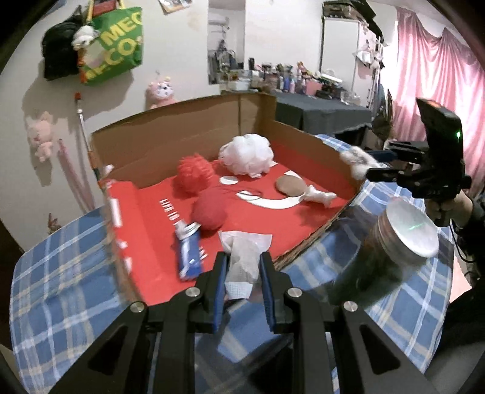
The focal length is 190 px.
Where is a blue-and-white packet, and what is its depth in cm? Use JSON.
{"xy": [189, 254], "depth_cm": 20.1}
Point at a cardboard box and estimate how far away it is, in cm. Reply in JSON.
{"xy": [170, 133], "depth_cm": 28.8}
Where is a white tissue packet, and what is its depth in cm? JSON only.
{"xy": [242, 258], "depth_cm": 11.4}
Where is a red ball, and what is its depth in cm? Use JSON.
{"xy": [209, 212], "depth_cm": 23.3}
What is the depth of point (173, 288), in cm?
17.7
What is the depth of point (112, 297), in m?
0.164
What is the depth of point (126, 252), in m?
0.177
